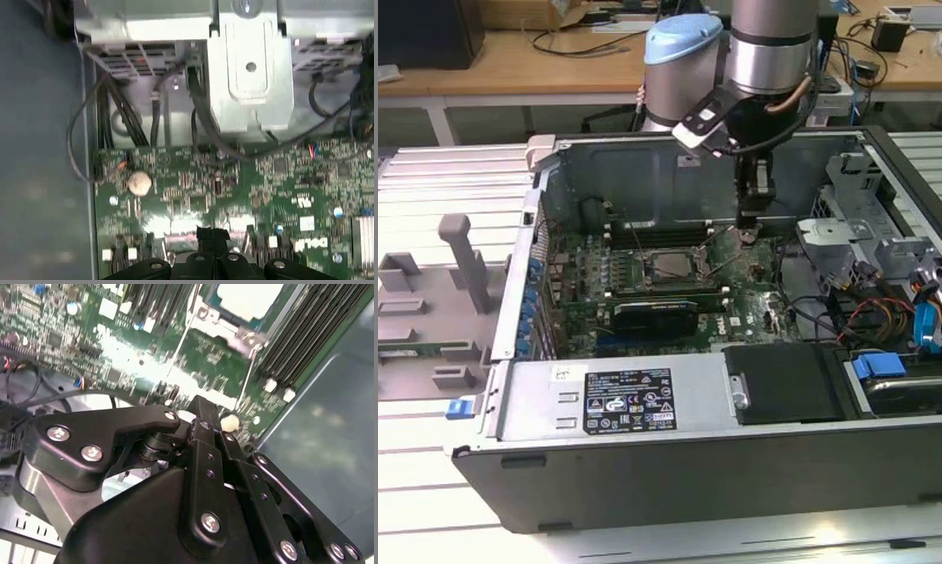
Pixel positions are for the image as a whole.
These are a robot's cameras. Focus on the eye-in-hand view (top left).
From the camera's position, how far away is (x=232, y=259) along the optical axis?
0.360 ft

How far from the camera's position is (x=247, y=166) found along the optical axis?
232mm

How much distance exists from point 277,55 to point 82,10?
11.1 cm

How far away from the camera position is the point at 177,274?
99mm

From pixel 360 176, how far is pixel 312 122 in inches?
2.53

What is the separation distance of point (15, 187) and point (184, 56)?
0.414ft

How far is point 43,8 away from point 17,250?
129 millimetres

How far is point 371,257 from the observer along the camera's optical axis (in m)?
0.23

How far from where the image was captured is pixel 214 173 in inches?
8.69

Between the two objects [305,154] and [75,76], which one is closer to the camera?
[75,76]

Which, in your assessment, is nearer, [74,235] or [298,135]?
[74,235]

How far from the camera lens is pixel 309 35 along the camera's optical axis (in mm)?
153

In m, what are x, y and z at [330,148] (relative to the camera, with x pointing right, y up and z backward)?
(0.130, -0.008, -0.232)

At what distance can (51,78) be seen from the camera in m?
0.17

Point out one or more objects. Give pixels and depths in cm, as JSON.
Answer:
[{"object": "motherboard", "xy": [303, 182], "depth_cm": 23.1}]

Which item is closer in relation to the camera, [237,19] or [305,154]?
[237,19]

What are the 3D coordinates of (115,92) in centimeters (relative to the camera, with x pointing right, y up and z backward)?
(-6.2, 4.2, -23.4)

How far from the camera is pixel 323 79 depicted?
9.59 inches
